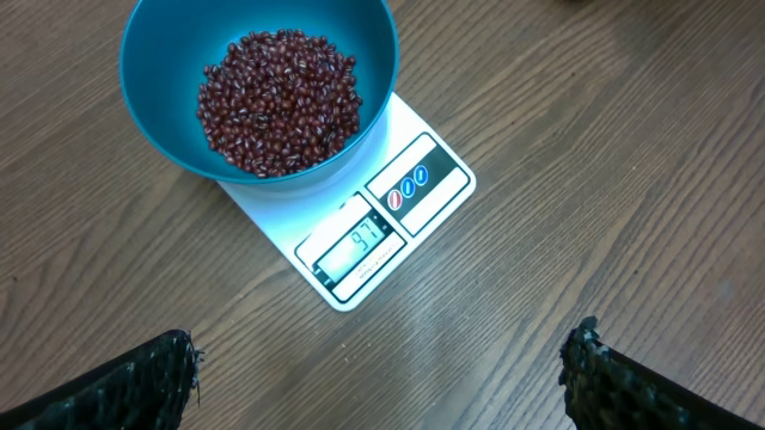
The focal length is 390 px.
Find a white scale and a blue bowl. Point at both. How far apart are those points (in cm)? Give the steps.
White scale: at (347, 225), depth ≈ 29.7 cm
Blue bowl: at (182, 31), depth ≈ 26.9 cm
Gap across the image ≈ 17.7 cm
Depth gap = 29.7 - 26.9 = 2.8 cm
Total distance = √(gap across the image² + depth gap²) = √(17.7² + 2.8²) = 17.9 cm
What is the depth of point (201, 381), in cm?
28.8
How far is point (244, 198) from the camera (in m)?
0.30
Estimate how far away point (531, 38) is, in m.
0.36
